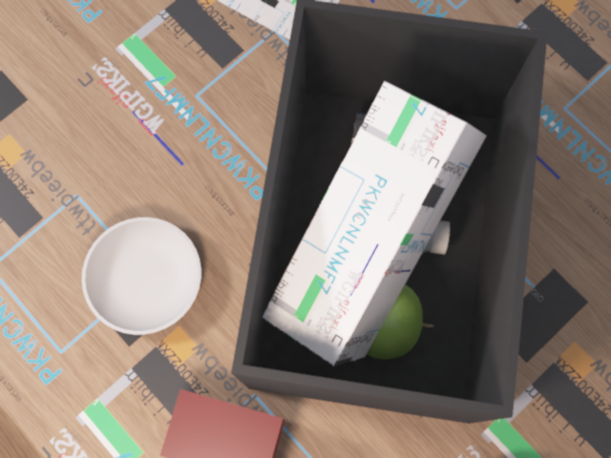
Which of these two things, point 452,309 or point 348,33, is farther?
point 452,309

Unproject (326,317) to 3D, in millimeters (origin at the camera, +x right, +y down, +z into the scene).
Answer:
(16, 68, 645)

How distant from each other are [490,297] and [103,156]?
0.392m

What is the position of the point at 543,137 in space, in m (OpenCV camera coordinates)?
(0.232, -0.089, 0.817)

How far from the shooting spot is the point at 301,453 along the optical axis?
29.32 inches

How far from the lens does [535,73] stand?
2.134ft

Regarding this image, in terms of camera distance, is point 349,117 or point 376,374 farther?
point 349,117

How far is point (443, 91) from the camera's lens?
77.7 centimetres

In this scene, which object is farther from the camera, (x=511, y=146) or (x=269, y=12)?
(x=269, y=12)

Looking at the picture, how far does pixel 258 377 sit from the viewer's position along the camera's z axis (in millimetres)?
594

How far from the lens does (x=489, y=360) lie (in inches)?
26.11

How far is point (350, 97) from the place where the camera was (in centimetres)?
82.4

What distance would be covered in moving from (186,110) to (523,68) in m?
0.326

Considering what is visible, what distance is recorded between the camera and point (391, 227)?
2.053 ft

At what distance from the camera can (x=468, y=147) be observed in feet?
2.109

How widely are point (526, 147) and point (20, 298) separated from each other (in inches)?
18.69

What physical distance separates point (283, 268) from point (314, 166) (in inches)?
4.13
